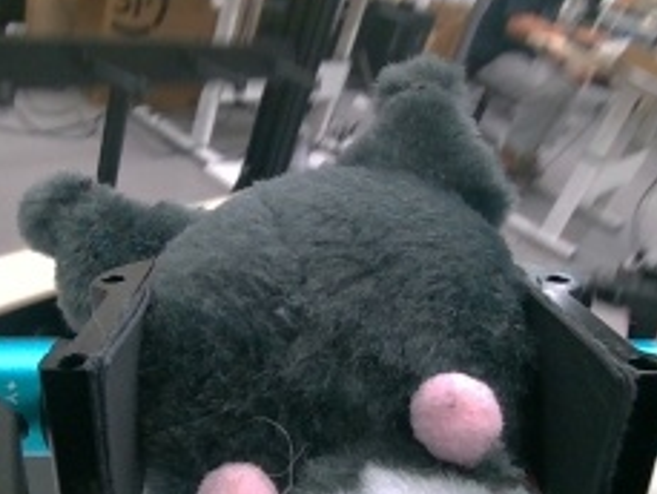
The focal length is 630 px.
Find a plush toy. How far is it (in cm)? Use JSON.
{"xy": [337, 348], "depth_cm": 8.4}
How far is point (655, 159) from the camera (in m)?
2.791
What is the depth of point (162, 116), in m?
2.598
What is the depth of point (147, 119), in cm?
251.3
